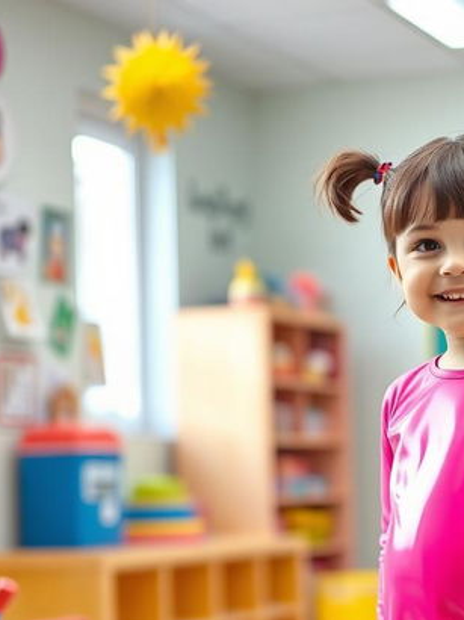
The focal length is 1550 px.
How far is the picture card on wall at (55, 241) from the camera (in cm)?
633.2
